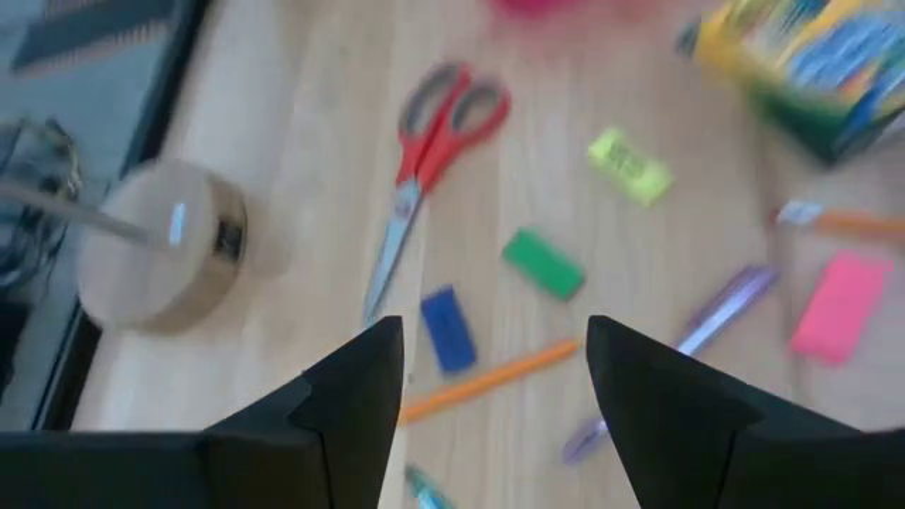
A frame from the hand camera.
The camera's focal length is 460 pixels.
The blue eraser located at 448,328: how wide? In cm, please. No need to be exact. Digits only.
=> 2
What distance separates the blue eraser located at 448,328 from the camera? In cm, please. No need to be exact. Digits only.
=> 26
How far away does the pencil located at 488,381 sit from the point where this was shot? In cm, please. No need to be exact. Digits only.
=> 25
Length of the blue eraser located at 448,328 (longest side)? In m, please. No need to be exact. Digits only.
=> 0.05
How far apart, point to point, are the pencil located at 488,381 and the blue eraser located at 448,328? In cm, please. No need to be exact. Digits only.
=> 4
